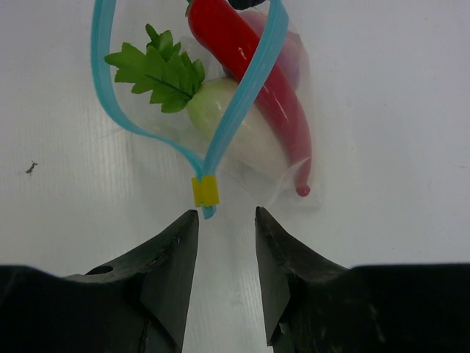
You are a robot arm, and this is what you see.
If this photo were mirrored left-to-right, would the green stem located at 186,95 appear on the right or left of the light-blue zipper located at 273,37?
A) right
B) left
=> A
If the green stem located at 186,95's image x-coordinate (increasing rightward) were mistakenly reported using the light-blue zipper located at 273,37's, would the value be too large or too small?
A) too large
B) too small
=> A
If the arm drove the camera straight at either of the light-blue zipper located at 273,37 or the green stem located at 186,95 at the same speed, which would leave less time to stop before impact?
A) the light-blue zipper
B) the green stem
=> A
First claim: the light-blue zipper located at 273,37 is not nearer the camera than the green stem located at 186,95. Second claim: the green stem located at 186,95 is not nearer the camera than the light-blue zipper located at 273,37. Which is accurate, the second claim or the first claim?
A) the first claim
B) the second claim
=> B
